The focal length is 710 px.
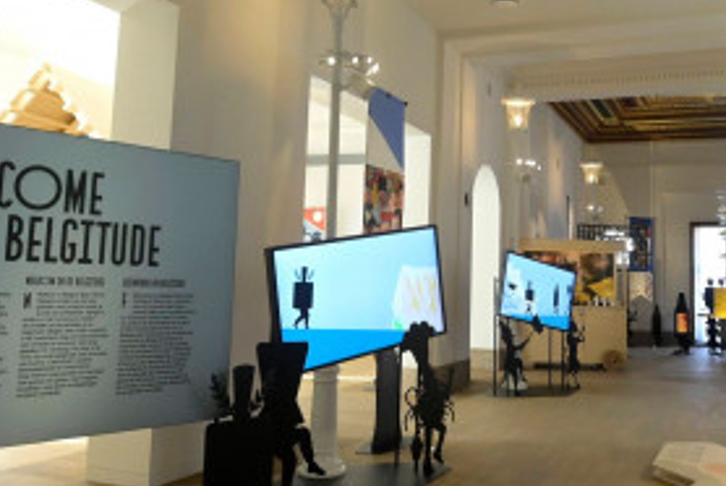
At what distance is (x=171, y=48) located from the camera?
14.9 feet

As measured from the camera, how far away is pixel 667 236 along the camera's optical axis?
630 inches

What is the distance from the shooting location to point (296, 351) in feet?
10.8

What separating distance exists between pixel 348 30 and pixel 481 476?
156 inches

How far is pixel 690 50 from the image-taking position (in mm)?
8246

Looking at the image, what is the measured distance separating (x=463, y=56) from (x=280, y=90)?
374 centimetres

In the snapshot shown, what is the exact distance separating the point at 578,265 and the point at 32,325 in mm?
9353

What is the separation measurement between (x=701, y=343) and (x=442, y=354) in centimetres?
982

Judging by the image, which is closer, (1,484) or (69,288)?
(69,288)

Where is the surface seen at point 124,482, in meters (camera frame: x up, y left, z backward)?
(-1.41, 1.35, -4.56)

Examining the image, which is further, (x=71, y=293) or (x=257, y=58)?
(x=257, y=58)

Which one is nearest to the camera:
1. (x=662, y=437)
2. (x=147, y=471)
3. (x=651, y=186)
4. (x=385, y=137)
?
(x=147, y=471)

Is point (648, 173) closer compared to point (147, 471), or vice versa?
point (147, 471)

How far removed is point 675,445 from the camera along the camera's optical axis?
16.0 feet

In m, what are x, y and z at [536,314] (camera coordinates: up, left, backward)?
(-0.84, -2.09, -8.09)

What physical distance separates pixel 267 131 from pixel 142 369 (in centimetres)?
264

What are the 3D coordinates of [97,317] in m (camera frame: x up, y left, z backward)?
(-0.28, 0.96, -2.91)

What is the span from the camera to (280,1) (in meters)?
5.45

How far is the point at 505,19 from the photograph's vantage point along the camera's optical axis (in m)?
7.55

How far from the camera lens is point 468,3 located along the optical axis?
23.6ft

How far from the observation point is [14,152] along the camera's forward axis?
275 centimetres

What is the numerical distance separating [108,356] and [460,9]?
564cm

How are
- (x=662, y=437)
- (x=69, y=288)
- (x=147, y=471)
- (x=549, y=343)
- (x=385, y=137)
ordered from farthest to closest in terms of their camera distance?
(x=549, y=343) > (x=385, y=137) > (x=662, y=437) > (x=147, y=471) > (x=69, y=288)
